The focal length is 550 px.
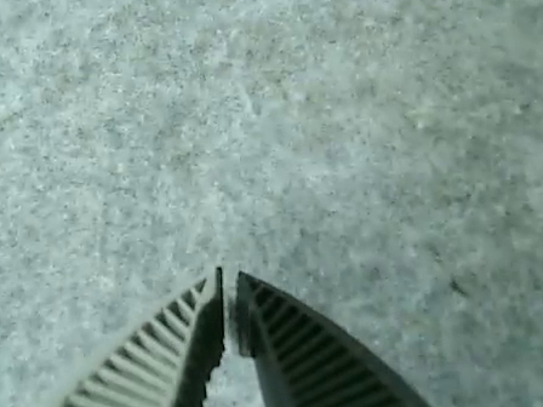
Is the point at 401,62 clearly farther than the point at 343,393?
Yes

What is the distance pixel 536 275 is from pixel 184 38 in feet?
0.41

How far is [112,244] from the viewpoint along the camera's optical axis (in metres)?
0.17

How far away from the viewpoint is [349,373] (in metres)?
0.09

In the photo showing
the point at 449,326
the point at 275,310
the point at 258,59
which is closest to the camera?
the point at 275,310

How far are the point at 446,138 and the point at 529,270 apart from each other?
0.139ft

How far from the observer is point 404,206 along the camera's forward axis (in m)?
0.15

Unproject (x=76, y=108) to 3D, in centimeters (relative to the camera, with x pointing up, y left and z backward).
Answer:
(3.0, 6.2, -17.7)

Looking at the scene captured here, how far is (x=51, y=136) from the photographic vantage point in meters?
0.18

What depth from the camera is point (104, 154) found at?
6.80 inches

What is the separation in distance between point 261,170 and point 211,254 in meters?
0.03

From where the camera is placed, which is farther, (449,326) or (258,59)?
(258,59)

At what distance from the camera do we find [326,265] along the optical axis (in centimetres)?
15.6

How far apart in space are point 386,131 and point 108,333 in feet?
0.33

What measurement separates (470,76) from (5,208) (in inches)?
5.81

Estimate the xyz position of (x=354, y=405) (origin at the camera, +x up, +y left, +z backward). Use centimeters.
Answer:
(-3.0, -1.2, -8.2)

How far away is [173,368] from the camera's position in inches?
3.60

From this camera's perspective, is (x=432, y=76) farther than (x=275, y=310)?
Yes

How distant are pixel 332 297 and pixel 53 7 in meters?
0.13

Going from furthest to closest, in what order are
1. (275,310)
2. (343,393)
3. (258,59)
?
(258,59) > (275,310) > (343,393)

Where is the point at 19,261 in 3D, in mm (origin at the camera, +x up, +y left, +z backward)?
(-18, 77, -171)

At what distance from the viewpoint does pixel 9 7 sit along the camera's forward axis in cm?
18.7

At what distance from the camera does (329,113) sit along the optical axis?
16.3cm
